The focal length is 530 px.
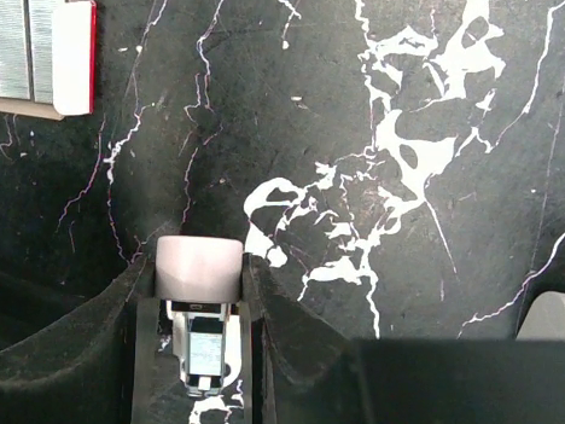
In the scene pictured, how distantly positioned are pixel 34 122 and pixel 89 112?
0.091 feet

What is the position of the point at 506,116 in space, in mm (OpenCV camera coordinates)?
(72, -31, 178)

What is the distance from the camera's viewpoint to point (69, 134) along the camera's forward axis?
7.04 inches

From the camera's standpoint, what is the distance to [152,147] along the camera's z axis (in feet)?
0.594

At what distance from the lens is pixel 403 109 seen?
17.6 cm

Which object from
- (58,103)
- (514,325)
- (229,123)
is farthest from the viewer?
(514,325)

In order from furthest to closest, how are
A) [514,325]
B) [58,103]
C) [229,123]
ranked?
1. [514,325]
2. [229,123]
3. [58,103]

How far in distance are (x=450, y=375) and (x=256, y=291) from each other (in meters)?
0.079

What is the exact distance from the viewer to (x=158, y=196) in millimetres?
188

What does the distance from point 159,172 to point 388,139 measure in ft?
0.262

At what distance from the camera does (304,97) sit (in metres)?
0.174

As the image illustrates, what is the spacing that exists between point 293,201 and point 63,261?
0.094 m

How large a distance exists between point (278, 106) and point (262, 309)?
0.092 meters

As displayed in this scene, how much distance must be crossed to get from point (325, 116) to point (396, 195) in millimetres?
38

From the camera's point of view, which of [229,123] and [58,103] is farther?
[229,123]

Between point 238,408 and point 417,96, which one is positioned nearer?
point 417,96

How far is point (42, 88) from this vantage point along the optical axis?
6.52 inches

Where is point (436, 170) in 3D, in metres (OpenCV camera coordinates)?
(0.052, -0.014, 0.185)

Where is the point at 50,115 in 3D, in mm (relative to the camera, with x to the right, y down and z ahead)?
(-77, -32, 165)

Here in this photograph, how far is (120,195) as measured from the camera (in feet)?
0.617

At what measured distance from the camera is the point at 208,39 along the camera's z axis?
16.7 centimetres

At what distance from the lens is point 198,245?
0.124 metres

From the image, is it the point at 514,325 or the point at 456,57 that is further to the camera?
the point at 514,325
